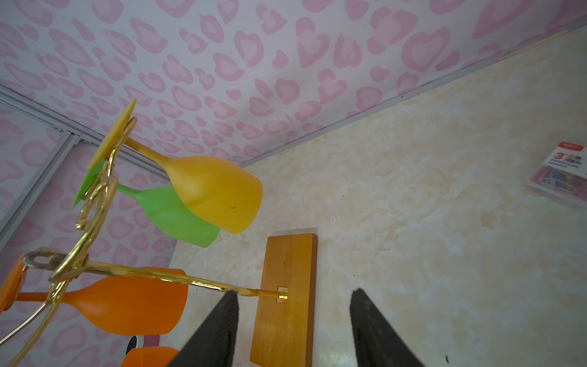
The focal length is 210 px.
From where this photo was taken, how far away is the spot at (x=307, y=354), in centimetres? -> 32 cm
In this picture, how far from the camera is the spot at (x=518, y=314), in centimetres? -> 22 cm
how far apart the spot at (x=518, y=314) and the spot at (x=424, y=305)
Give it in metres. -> 0.09 m
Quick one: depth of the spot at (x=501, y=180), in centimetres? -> 27 cm
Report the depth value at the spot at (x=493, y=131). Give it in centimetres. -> 30 cm
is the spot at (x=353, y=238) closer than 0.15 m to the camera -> no
